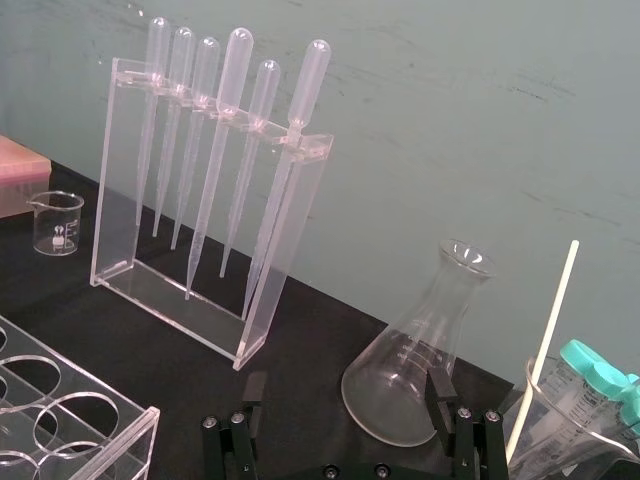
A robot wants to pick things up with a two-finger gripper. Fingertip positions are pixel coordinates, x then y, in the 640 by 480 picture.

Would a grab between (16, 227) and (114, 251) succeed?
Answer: No

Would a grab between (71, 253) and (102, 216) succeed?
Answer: No

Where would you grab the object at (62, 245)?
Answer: [[12, 226], [94, 228]]

